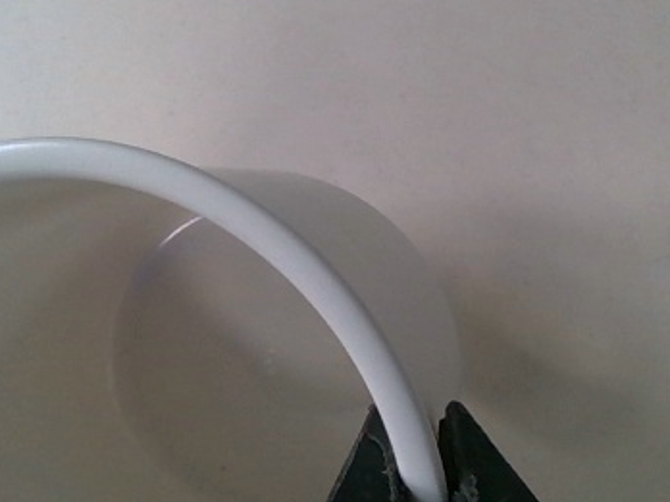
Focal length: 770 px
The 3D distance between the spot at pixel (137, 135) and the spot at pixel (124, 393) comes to 2.8 in.
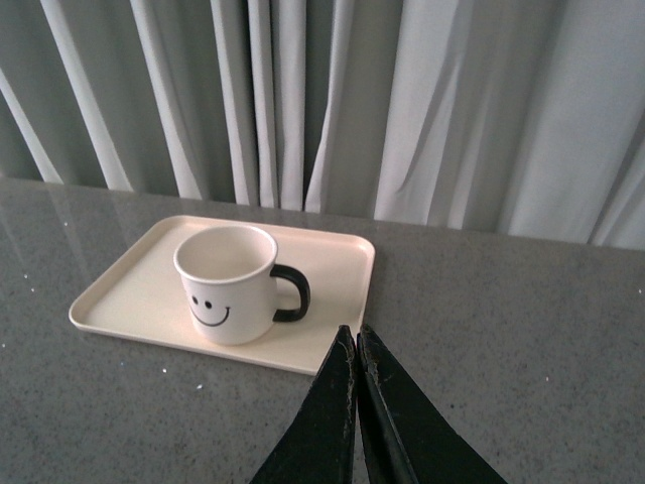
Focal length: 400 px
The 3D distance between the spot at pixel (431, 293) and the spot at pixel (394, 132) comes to 8.1 in.
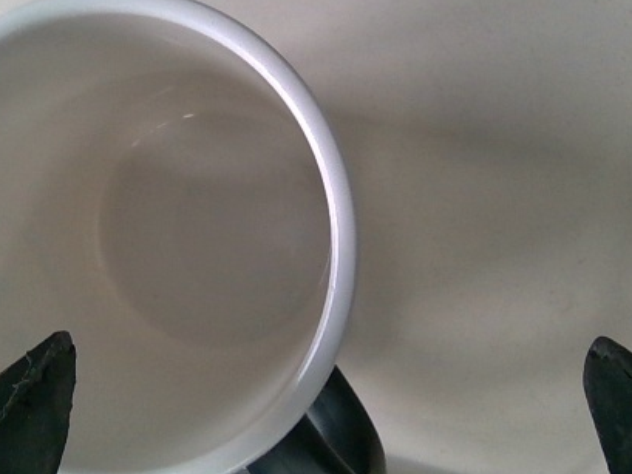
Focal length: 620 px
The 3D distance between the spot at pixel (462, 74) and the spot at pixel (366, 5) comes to 1.4 in.
